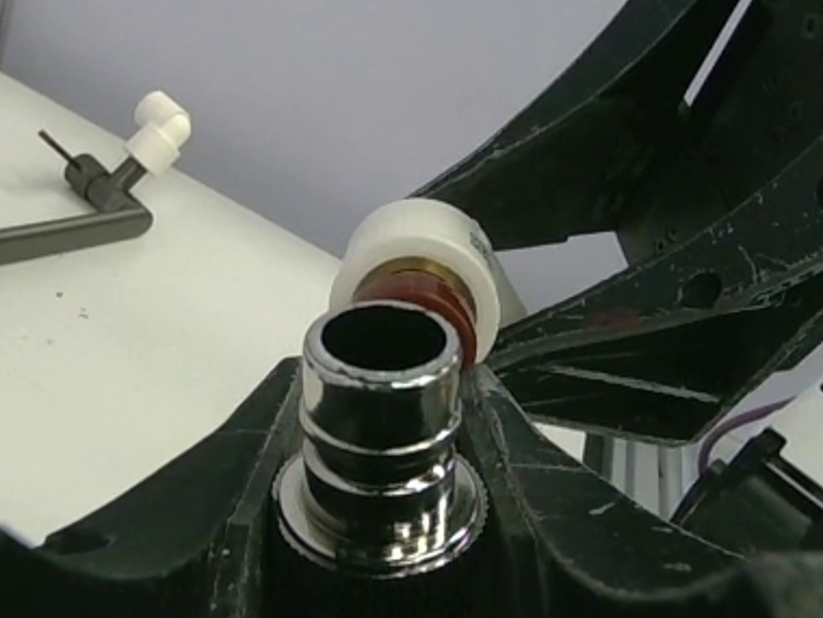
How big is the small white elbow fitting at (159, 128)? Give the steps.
True size ≈ 5.6 cm
Edge pixels: (132, 156), (181, 107)
Size in the image = √((181 - 132)² + (156 - 107)²) = 69 px
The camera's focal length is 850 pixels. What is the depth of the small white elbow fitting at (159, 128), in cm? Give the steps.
Depth = focal length · true size / size in the image = 850 · 5.6 / 69 = 69.0 cm
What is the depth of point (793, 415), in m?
0.462
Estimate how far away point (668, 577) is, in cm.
6.6
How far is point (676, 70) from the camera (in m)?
0.208
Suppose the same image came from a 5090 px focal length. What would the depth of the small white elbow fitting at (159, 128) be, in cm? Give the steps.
Depth = focal length · true size / size in the image = 5090 · 5.6 / 69 = 413.1 cm
